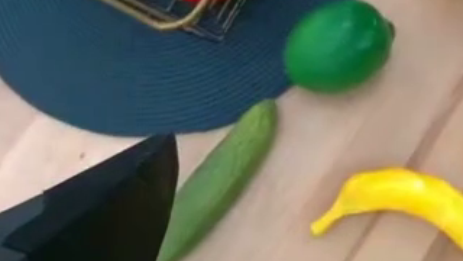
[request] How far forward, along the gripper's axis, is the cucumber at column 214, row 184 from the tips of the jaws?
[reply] In the pointing direction, the distance still to close between the jaws and the cucumber at column 214, row 184 is 201 mm.
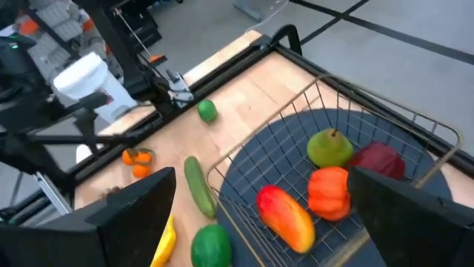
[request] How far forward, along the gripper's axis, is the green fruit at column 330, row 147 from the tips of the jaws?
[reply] In the pointing direction, the distance still to close between the jaws and the green fruit at column 330, row 147 is 260 mm.
